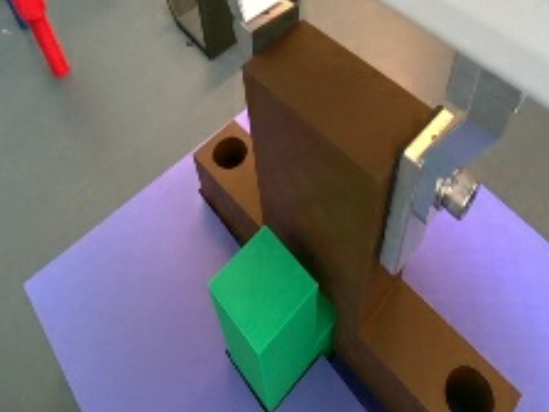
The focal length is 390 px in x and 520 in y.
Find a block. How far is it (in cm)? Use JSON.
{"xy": [265, 305], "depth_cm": 14.1}
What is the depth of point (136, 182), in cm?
30.5
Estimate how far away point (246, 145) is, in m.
0.226
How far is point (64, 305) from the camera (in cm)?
19.9
